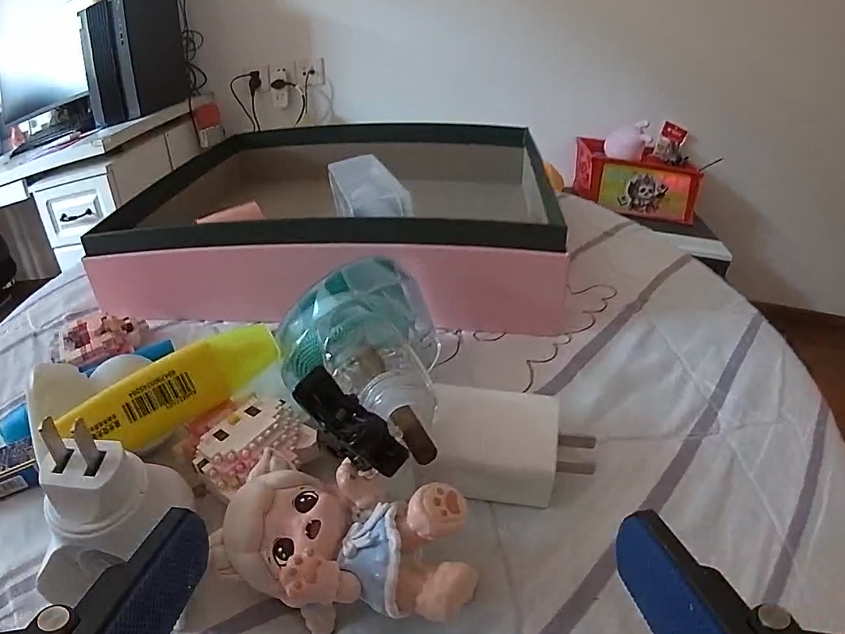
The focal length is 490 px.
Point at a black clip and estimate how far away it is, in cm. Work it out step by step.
Position in the image: (355, 428)
Opposite edges: (297, 383), (397, 471)
Apparent size = √((397 − 297)² + (471 − 383)²) = 133 px
True size ≈ 3.2 cm
Depth = focal length × true size ÷ apparent size = 490 × 3.2 ÷ 133 = 11.8 cm
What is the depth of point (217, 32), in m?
1.127
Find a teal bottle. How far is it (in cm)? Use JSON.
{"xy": [363, 333], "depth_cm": 18.9}
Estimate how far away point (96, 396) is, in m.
0.151
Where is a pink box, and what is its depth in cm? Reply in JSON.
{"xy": [206, 282], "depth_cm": 25.0}
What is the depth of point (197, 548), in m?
0.102
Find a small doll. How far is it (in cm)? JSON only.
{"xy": [339, 547], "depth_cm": 12.9}
